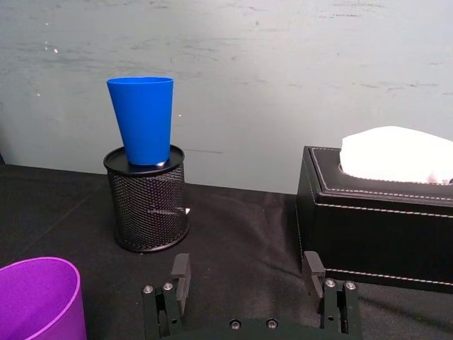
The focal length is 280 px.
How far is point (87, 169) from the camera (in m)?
0.820
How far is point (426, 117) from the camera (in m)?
0.580
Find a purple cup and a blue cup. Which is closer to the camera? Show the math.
Purple cup: at (41, 307), depth: about 19.1 cm
Blue cup: at (142, 99), depth: about 24.8 cm
Comparison: 19.1 < 24.8
Answer: purple cup
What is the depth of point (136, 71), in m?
0.665
